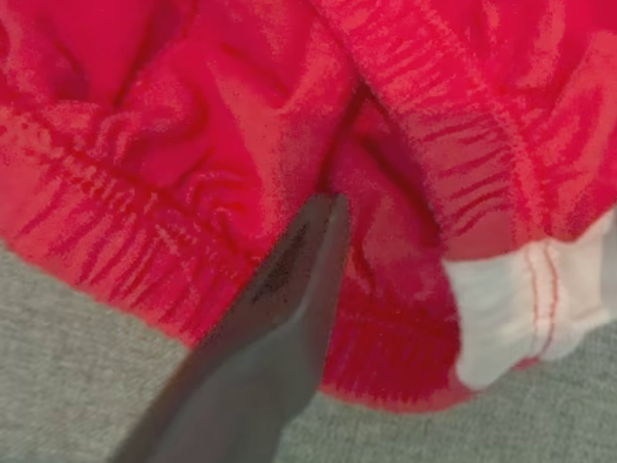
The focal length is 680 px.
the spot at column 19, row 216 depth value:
4 inches.
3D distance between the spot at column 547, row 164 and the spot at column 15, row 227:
3 inches.
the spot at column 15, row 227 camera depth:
4 inches.
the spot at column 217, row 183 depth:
4 inches.
